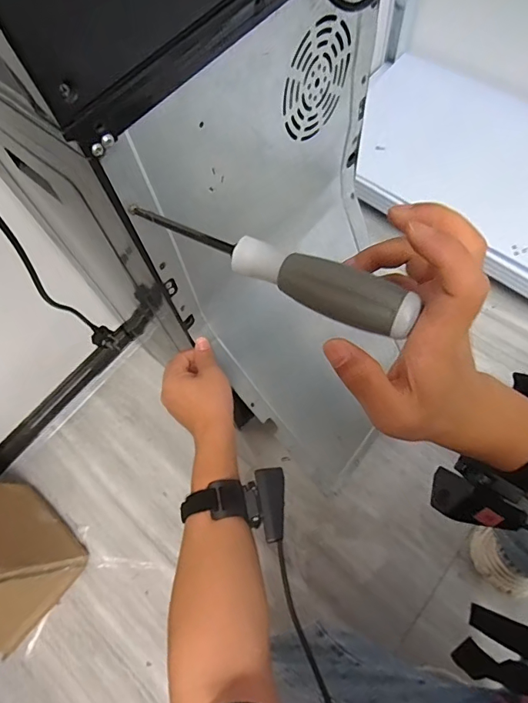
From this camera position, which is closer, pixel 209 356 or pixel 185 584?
pixel 185 584

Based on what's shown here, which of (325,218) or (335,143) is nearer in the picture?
(335,143)

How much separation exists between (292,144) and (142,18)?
20.7cm

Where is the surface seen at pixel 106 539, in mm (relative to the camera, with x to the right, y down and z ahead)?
(-301, 360, 851)

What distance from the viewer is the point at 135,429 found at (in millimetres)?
934

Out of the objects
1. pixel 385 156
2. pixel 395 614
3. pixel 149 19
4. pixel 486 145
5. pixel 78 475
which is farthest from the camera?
pixel 385 156

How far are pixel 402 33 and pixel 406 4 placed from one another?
0.206ft

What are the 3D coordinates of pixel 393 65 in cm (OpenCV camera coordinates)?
(33.2, -73.2, 113.8)

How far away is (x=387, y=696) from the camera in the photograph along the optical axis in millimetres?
495

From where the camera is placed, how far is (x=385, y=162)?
4.425 feet

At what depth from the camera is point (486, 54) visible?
1.018 metres

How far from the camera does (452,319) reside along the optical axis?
0.214 m

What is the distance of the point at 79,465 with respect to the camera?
0.910 metres

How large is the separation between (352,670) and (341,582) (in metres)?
0.264

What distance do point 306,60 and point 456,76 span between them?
92.8cm

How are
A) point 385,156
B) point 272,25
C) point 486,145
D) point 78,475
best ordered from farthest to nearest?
1. point 385,156
2. point 486,145
3. point 78,475
4. point 272,25

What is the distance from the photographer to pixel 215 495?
414 mm

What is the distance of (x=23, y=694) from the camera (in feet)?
2.495

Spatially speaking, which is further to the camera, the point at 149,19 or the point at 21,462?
the point at 21,462

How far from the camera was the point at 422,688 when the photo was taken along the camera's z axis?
50.0 centimetres

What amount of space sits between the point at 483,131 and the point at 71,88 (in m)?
1.183

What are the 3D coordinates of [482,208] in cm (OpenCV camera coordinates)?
(62.3, -40.8, 127.0)

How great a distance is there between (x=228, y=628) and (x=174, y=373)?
0.250 meters
